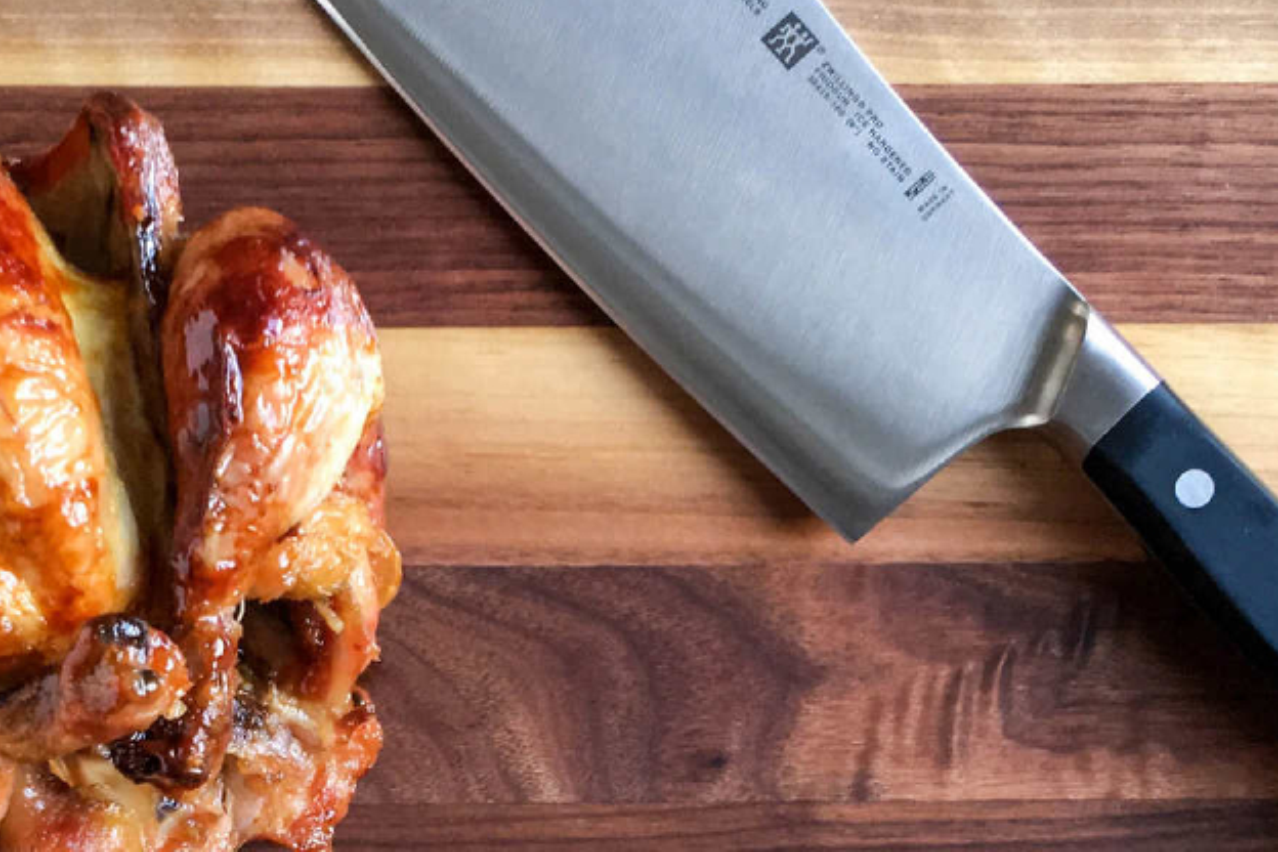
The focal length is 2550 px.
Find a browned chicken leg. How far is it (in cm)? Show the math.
Position in the image: (246, 443)
Opposite edges: (185, 783), (287, 222)
Apparent span = sqrt((287 - 185)^2 + (783 - 222)^2) = 570 px
True span: about 9.2 cm
Depth = focal length * true span / apparent span = 2550 * 9.2 / 570 = 41.2 cm
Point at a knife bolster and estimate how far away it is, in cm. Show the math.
Position in the image: (1098, 388)
Opposite edges: (1072, 455), (1121, 334)
Apparent span = sqrt((1121 - 1072)^2 + (455 - 334)^2) = 131 px
True span: about 2.5 cm
Depth = focal length * true span / apparent span = 2550 * 2.5 / 131 = 48.7 cm
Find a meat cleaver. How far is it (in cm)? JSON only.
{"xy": [832, 246], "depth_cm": 49.8}
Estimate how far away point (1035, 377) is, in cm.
49.2
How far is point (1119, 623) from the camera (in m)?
0.504
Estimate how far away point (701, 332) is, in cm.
49.9
